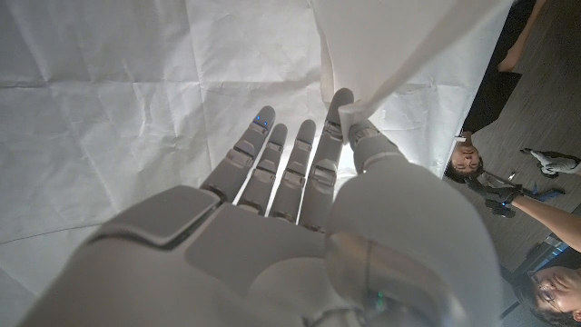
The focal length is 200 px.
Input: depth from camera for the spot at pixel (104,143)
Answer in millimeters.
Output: That's 422 millimeters.
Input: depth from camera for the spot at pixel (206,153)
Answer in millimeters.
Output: That's 481 millimeters.
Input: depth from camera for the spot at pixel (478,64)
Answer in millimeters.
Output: That's 718 millimeters.
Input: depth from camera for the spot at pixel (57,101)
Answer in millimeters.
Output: That's 367 millimeters.
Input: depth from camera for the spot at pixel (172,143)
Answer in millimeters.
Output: That's 461 millimeters.
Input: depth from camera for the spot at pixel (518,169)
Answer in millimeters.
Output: That's 1440 millimeters.
